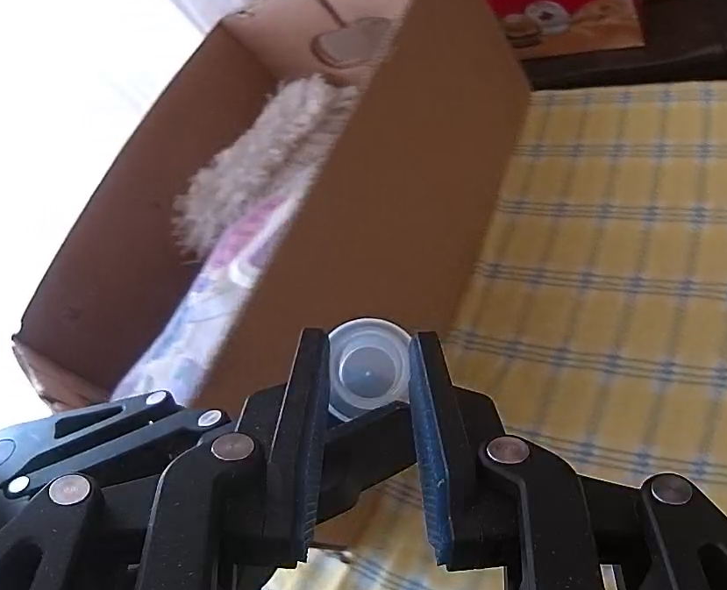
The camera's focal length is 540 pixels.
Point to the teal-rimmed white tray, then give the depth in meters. I'd need a view that shows the teal-rimmed white tray, and this one doesn't.
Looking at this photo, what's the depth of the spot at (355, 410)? Approximately 0.133 metres.
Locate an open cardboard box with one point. (381, 148)
